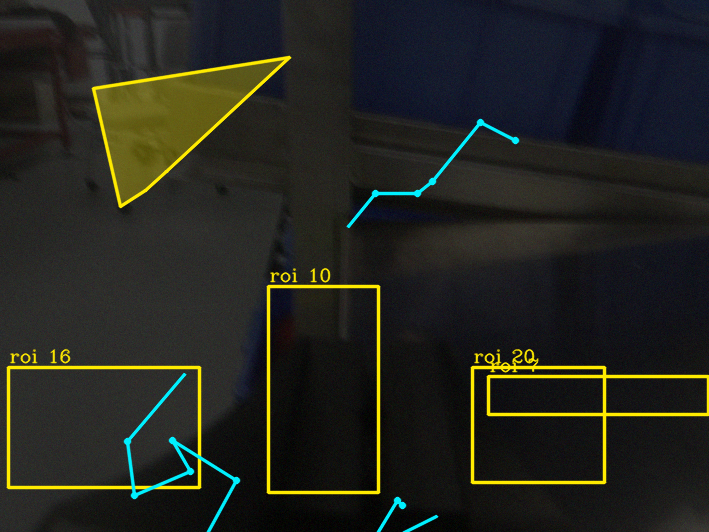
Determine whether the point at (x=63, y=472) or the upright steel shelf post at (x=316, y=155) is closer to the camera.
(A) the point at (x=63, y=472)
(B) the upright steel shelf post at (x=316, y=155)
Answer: (B) the upright steel shelf post at (x=316, y=155)
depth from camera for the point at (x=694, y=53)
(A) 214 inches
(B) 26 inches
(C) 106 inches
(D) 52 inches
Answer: (B) 26 inches
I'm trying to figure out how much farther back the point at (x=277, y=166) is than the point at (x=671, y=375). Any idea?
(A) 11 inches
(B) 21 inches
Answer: (A) 11 inches
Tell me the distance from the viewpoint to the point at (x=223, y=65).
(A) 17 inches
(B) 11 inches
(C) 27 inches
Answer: (C) 27 inches
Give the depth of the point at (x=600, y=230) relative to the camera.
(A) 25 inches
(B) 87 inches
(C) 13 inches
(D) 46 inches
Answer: (A) 25 inches
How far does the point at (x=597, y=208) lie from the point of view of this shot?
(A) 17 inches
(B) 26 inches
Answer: (B) 26 inches
